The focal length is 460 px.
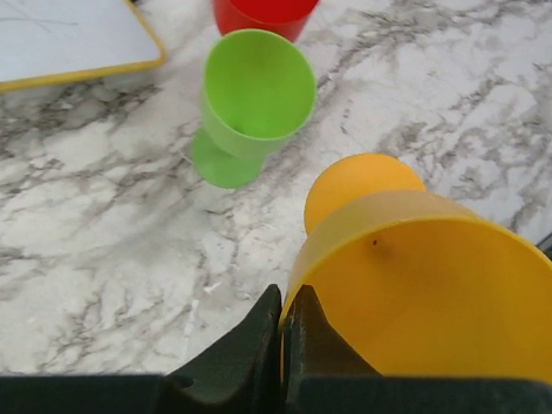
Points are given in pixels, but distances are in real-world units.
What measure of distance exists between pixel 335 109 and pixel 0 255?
36.6 centimetres

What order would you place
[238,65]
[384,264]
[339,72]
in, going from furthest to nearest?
[339,72] > [238,65] > [384,264]

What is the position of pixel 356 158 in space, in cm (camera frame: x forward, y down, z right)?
(26.4, -2.7, 4.7)

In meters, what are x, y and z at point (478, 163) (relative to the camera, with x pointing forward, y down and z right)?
(0.565, -0.055, 0.256)

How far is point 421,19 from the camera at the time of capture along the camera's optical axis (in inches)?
22.99

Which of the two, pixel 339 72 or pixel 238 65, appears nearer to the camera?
pixel 238 65

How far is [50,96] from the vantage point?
460 mm

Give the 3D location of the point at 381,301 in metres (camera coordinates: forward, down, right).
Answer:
(0.192, 0.041, 0.045)

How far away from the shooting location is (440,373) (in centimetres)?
16.0

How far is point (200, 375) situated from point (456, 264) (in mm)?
125

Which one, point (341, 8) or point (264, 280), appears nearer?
point (264, 280)

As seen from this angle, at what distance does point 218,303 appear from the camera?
45.9cm

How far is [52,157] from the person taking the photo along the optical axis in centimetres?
44.9

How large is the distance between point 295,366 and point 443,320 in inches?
4.36

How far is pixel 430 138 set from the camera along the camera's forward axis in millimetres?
555

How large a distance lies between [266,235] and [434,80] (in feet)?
0.96

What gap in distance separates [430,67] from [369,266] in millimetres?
448

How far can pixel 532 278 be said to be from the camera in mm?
126

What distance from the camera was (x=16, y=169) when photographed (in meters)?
0.44

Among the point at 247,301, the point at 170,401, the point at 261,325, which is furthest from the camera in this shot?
the point at 247,301

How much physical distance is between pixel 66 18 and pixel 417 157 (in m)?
0.39

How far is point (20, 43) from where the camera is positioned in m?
0.36

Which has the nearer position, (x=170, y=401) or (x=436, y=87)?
(x=170, y=401)
